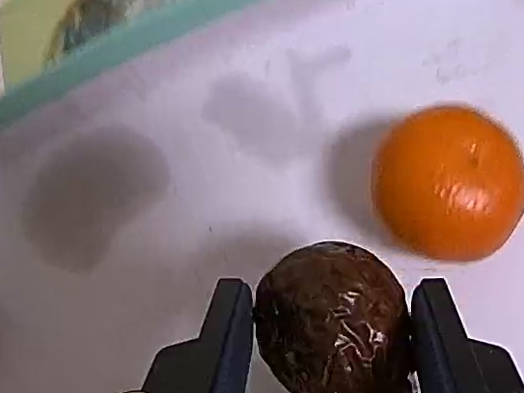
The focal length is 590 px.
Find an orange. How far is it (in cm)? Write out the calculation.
Location: (449, 175)
Edges: (450, 105), (450, 260)
Span in pixels = 260 - 105 = 155 px
Actual span ~ 3.7 cm
Depth = focal length * actual span / span in pixels = 590 * 3.7 / 155 = 14.1 cm
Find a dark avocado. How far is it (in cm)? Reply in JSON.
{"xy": [330, 310], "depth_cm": 10.3}
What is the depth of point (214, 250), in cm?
17.2
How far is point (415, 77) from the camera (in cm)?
18.2
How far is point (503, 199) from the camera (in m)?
0.133
